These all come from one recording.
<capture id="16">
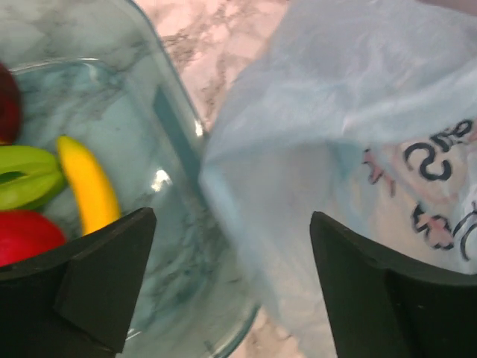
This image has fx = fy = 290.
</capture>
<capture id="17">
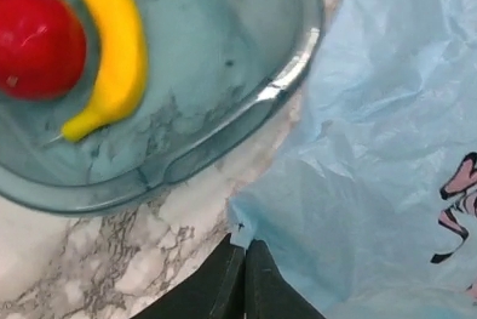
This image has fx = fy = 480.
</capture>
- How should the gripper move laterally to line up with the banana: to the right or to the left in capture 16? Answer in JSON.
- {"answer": "left"}
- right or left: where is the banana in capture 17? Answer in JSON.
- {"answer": "left"}
